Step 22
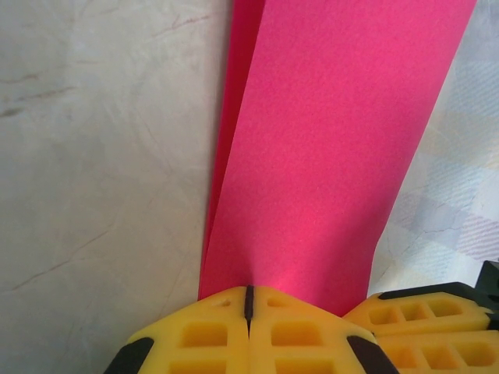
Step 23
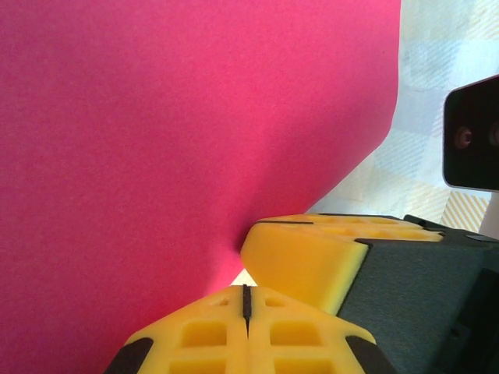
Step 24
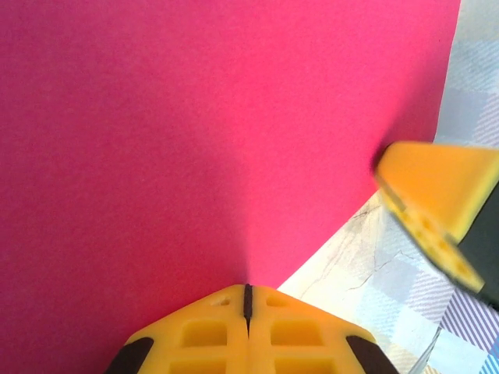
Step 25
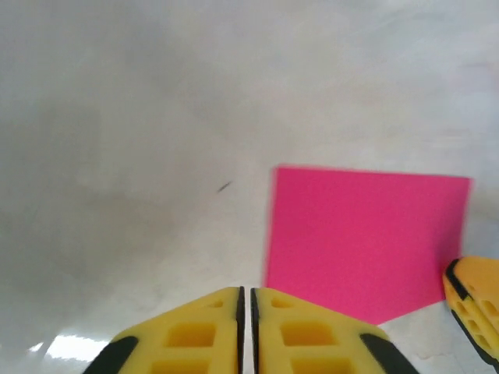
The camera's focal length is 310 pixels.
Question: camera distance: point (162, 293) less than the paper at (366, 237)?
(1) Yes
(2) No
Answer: (1)

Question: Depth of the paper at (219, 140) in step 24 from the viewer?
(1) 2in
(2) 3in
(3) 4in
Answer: (2)

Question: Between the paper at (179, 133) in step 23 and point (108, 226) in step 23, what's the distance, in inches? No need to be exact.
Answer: 1in.

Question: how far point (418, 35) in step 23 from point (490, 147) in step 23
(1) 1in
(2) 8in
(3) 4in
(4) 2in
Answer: (3)

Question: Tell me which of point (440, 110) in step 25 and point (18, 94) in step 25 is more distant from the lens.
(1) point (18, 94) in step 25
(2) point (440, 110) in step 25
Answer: (2)

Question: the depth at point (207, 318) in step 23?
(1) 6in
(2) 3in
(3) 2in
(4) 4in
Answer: (2)

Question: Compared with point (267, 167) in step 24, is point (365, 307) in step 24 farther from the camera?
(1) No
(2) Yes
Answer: (2)

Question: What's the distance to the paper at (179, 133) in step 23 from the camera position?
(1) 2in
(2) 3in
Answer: (2)

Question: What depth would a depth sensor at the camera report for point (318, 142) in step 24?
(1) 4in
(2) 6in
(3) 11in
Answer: (1)

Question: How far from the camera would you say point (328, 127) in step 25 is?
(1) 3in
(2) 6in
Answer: (2)

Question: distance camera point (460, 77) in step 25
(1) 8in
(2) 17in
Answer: (1)

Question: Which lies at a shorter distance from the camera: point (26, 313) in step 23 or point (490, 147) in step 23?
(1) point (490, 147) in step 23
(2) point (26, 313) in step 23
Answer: (2)

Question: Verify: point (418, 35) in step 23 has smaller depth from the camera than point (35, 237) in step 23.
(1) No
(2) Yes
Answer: (1)

